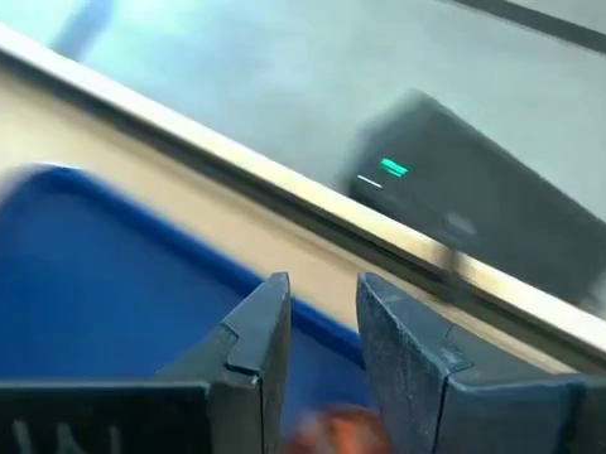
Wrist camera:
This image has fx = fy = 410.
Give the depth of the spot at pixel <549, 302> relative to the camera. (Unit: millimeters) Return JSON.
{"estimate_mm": 348}

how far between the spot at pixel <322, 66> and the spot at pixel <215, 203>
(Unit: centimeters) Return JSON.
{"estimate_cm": 137.0}

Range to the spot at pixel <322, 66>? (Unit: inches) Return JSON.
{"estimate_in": 64.4}

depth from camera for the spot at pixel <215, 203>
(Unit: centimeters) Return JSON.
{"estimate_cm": 42.4}

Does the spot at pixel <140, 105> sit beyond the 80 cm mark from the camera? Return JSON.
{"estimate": false}

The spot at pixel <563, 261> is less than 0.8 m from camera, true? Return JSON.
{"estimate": true}

